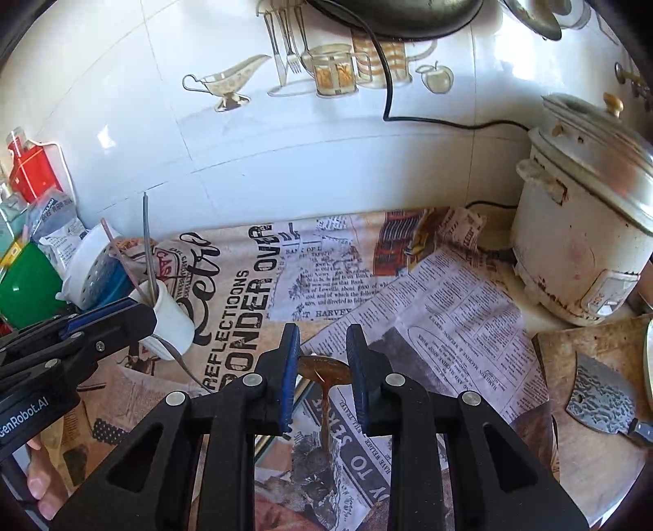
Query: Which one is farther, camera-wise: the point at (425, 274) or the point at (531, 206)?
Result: I think the point at (425, 274).
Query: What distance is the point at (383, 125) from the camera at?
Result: Maybe 0.300m.
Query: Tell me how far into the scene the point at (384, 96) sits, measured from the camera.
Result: Estimated at 0.269m.
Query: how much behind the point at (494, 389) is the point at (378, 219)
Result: I'd say 0.167m.
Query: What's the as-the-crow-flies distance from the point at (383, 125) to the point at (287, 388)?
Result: Close to 0.341m.
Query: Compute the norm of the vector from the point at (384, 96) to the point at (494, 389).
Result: Best guess: 0.389m.
